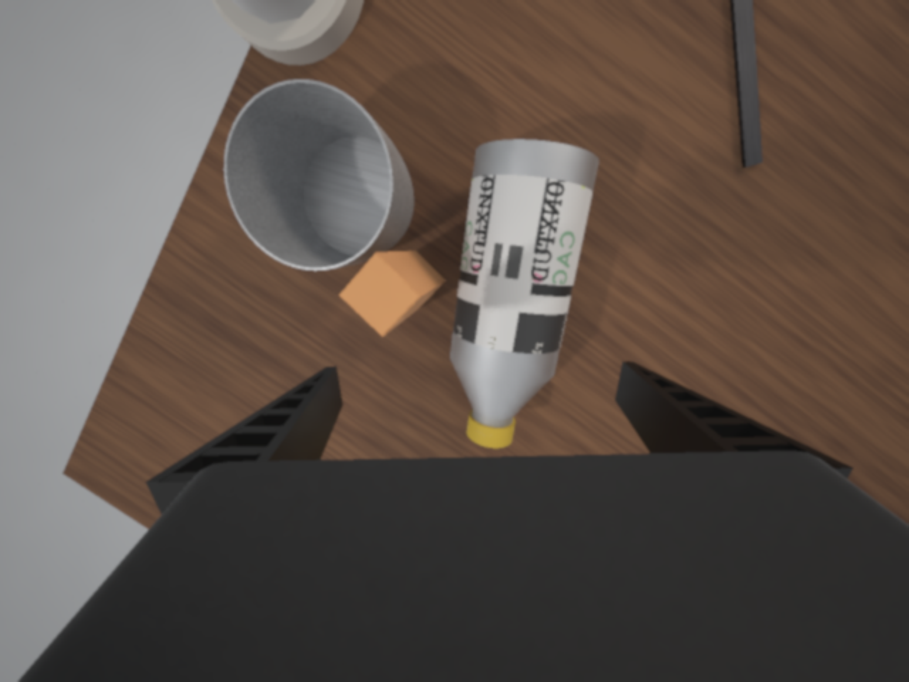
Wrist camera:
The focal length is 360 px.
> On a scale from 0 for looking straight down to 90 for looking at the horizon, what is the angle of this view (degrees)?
16
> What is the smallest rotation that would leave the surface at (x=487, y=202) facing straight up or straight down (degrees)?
42
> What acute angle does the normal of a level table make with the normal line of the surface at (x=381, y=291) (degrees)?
0
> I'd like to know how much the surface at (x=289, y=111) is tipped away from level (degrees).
88
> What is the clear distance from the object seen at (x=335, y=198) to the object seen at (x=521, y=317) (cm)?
3.4
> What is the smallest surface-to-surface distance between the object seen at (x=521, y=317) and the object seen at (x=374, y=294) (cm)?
1.2
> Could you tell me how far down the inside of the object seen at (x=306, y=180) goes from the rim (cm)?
6.5
